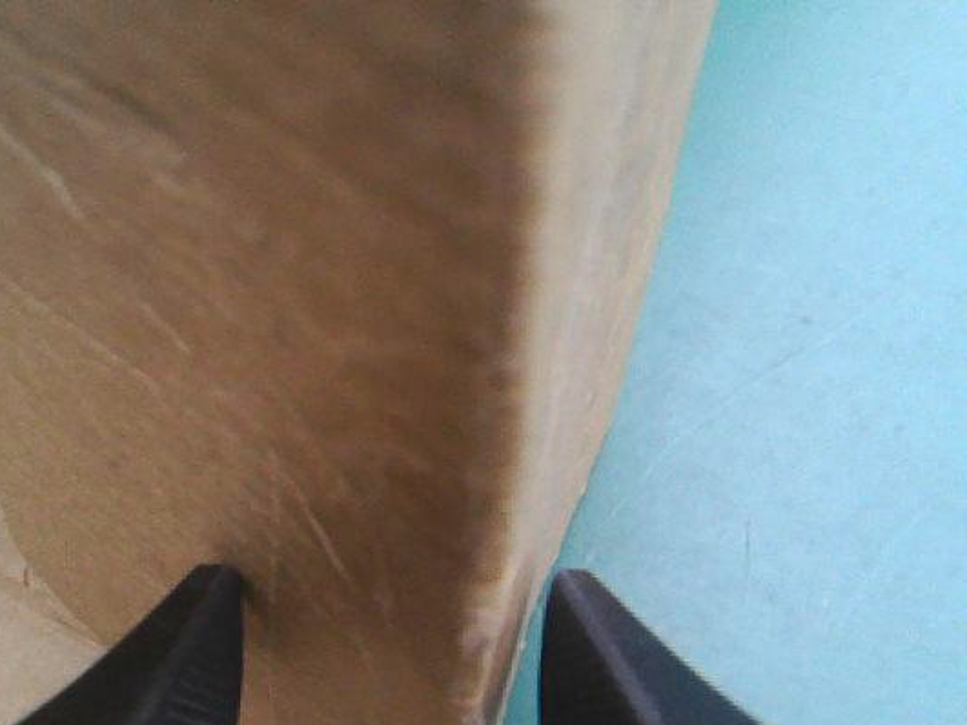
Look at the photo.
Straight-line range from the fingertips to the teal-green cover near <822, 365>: 13.7 cm.
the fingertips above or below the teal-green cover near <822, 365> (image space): Below.
